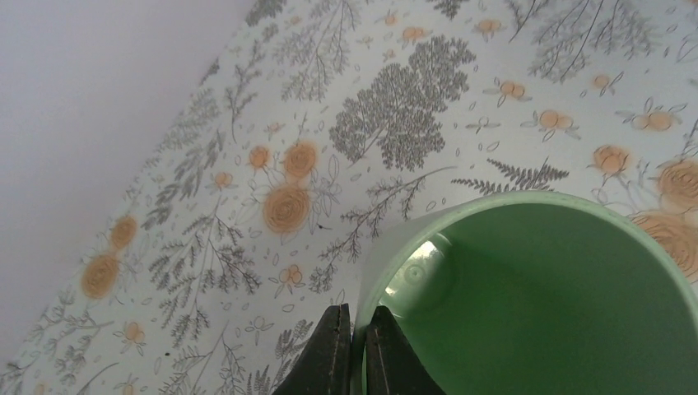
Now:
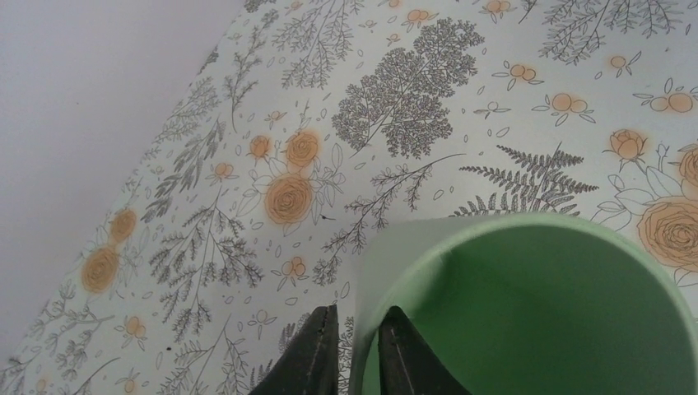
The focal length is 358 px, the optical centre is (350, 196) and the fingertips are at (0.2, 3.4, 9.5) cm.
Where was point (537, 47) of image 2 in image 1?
[526, 65]
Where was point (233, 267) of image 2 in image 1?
[231, 275]
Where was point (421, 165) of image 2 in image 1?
[415, 177]
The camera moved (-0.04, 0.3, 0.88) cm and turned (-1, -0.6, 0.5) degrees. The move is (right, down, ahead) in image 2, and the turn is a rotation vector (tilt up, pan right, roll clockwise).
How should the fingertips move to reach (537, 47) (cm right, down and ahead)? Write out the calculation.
Match in image 1: (526, 65)
Lens distortion: small
Corrected for the turn = (526, 65) rotated by (1, 0.6, -0.5) degrees = (531, 56)
Shift in y = 56 − 47 = 9 px, too small to triangulate
Estimated depth ≈ 24.6 cm
Right of the camera ≈ 13.1 cm
Down from the camera ≈ -10.4 cm
From the fingertips = (right, down, depth) − fingertips = (13.1, -10.4, 24.6) − (0.2, 3.4, 9.5) = (12.9, -13.8, 15.1) cm
Would the fingertips close on that exact spot? no
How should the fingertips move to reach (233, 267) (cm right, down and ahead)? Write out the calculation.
Match in image 1: (231, 275)
Lens distortion: small
Corrected for the turn = (231, 275) rotated by (1, 0.6, -0.5) degrees = (236, 269)
Shift in x = 236 − 233 = 3 px, too small to triangulate
Estimated depth ≈ 26.3 cm
Right of the camera = (x − centre x) × depth ÷ focal length = (233 − 350) × 26.3 ÷ 358 = -8.6 cm
Down from the camera = (y − centre y) × depth ÷ focal length = (267 − 196) × 26.3 ÷ 358 = 5.2 cm
From the fingertips = (right, down, depth) − fingertips = (-8.6, 5.2, 26.3) − (0.2, 3.4, 9.5) = (-8.8, 1.8, 16.8) cm
Would the fingertips close on that exact spot? no
